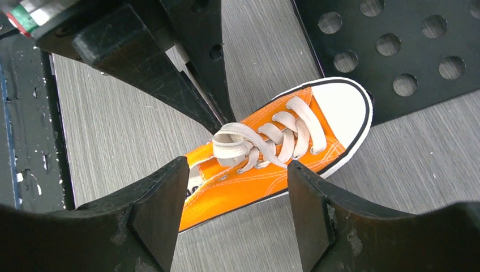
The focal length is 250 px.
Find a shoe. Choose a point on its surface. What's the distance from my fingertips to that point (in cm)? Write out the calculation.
Where the fingertips would meet: pixel (236, 164), depth: about 14.9 cm
Shoe: pixel (309, 127), depth: about 19.7 cm
Forward = object depth - fingertip depth = 19.7 - 14.9 = 4.8 cm
Right of the fingertips: about 5.8 cm
Down from the fingertips: about -2.4 cm
Distance = sqrt(forward^2 + right^2 + down^2) = sqrt(4.8^2 + 5.8^2 + (-2.4)^2) = 7.9 cm
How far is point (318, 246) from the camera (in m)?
0.089
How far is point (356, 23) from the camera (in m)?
0.246
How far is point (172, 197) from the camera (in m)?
0.118
